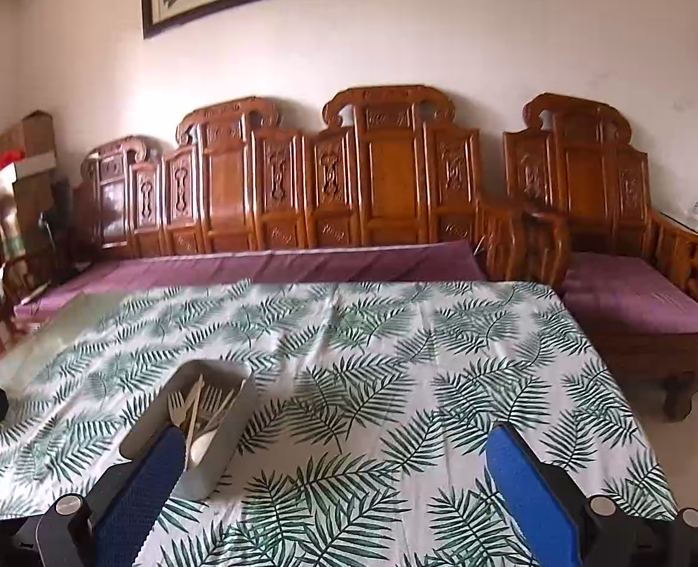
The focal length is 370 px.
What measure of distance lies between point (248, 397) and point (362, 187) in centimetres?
112.2

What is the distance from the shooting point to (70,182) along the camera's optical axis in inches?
67.52

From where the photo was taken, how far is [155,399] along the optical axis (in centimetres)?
43.7

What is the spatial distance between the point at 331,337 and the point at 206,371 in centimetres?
23.0

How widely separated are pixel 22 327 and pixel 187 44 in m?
1.561

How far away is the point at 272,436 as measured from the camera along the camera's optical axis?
44.3 cm

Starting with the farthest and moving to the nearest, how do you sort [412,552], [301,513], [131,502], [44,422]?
[44,422], [301,513], [412,552], [131,502]

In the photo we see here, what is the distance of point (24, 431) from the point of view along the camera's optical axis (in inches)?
16.61

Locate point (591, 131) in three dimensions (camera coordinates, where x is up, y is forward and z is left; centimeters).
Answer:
(66.2, 121.5, -100.3)

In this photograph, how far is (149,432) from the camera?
16.13 inches

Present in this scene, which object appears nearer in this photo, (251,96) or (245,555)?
(245,555)

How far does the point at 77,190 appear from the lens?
168.1 cm

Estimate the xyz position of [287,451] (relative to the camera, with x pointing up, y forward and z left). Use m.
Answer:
(-0.204, 0.417, 0.075)

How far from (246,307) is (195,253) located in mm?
977

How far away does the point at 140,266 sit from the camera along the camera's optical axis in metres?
1.528

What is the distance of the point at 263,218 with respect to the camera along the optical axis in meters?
1.531

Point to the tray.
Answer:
(212,430)
